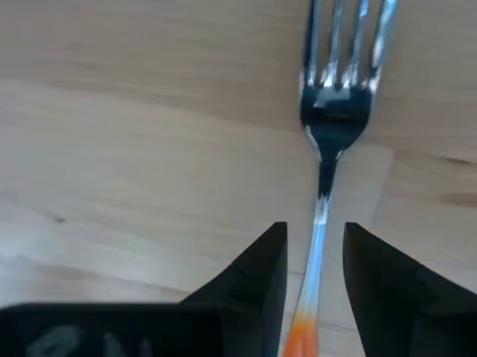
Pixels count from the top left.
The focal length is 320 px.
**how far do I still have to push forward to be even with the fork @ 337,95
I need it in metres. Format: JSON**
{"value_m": 0.016}

